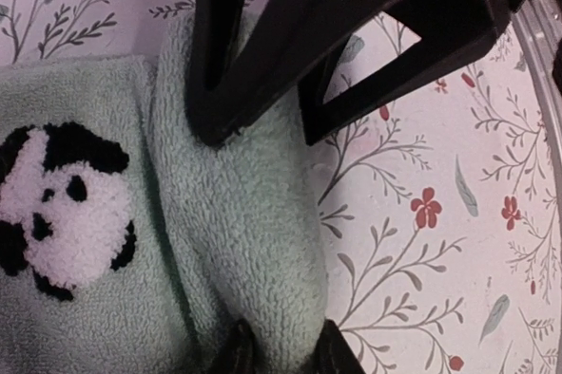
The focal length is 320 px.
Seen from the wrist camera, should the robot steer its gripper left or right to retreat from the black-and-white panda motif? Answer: right
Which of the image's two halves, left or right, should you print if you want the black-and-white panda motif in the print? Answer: left
